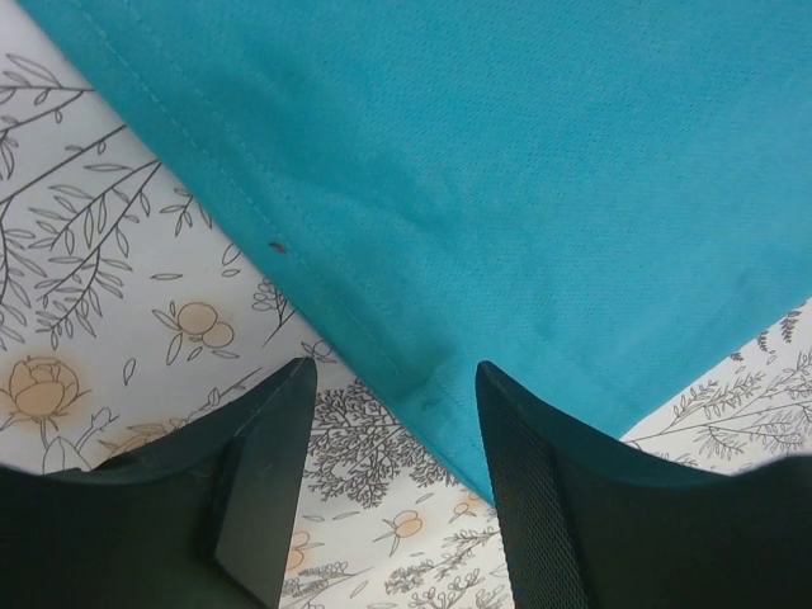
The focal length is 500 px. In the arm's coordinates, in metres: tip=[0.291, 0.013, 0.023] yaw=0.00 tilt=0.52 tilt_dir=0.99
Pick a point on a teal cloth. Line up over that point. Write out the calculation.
Teal cloth: at (560, 190)
Where the gripper would land: (383, 355)
Gap right in the picture ~ 0.054 m
Gap up in the picture ~ 0.049 m
Picture right, in the arm's axes = (cos(yaw), sin(yaw)) = (cos(0.00), sin(0.00)) = (1.000, 0.000)
Picture up, in the arm's axes = (-sin(yaw), cos(yaw)) = (0.000, 1.000)
Move = gap right * picture right + gap up * picture up = 0.054 * (1.000, 0.000) + 0.049 * (0.000, 1.000) = (0.054, 0.049) m
New position = tip + move = (0.291, 0.013) + (0.054, 0.049) = (0.345, 0.062) m
Length of the move = sqrt(0.054**2 + 0.049**2) = 0.073 m
Lined up to begin with (within 0.02 m)? 0.073 >= 0.02, so no
